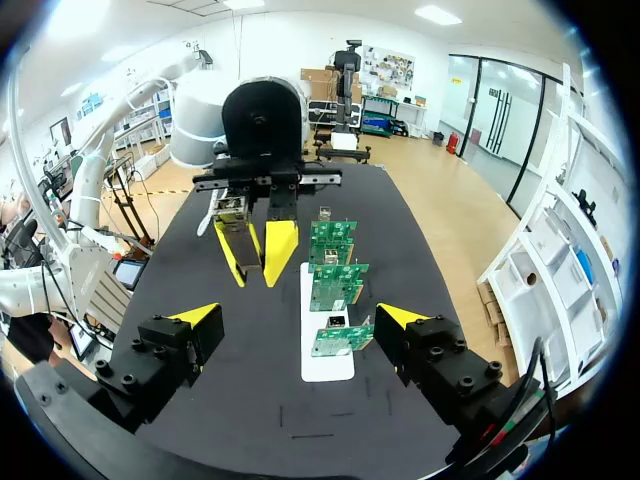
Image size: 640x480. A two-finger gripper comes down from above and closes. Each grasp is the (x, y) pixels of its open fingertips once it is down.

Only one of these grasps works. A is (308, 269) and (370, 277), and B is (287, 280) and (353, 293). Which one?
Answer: A

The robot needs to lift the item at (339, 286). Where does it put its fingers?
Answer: [[305, 276], [372, 272]]

